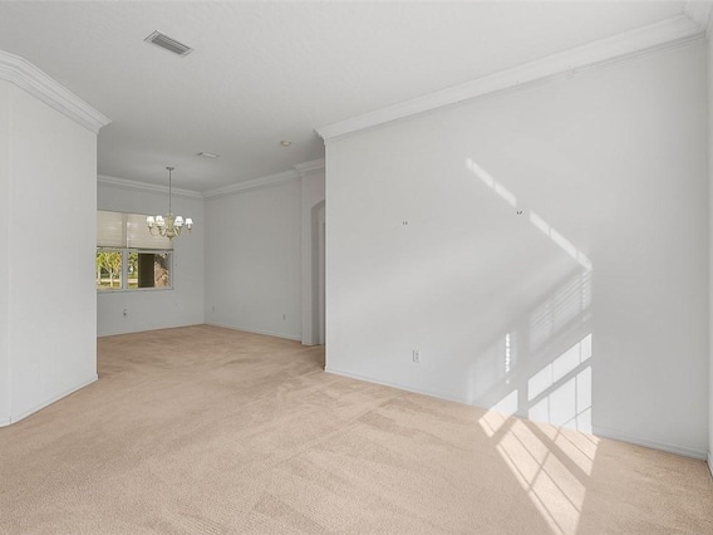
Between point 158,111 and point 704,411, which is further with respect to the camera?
point 158,111

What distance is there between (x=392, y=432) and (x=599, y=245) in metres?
2.15

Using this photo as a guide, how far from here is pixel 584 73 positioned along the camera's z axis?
309 centimetres

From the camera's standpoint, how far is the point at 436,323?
3.88m

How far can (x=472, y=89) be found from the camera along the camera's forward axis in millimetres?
3573

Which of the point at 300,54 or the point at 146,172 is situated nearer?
the point at 300,54

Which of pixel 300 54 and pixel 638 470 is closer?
pixel 638 470

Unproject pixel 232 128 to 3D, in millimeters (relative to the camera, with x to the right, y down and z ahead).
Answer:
(-1503, -1687, 4731)

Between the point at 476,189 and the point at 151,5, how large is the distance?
9.31 ft

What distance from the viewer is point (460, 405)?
3.68 metres

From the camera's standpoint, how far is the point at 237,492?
2228 millimetres

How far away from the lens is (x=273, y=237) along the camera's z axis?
24.4 feet

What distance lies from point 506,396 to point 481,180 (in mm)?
1945

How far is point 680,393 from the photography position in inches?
107

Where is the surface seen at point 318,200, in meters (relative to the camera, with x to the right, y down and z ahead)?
(-0.62, -1.09, 6.35)

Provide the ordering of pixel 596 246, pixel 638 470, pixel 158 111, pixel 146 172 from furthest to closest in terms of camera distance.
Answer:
1. pixel 146 172
2. pixel 158 111
3. pixel 596 246
4. pixel 638 470

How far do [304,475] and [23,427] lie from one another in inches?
96.7

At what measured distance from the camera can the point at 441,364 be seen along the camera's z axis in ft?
12.6

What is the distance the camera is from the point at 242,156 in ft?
19.4

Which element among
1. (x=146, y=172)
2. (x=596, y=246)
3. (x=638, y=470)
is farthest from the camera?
(x=146, y=172)

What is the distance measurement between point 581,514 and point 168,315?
26.1ft

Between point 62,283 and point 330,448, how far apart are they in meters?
3.16

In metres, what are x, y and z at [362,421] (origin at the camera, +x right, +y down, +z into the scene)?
(0.05, 1.29, 3.28)
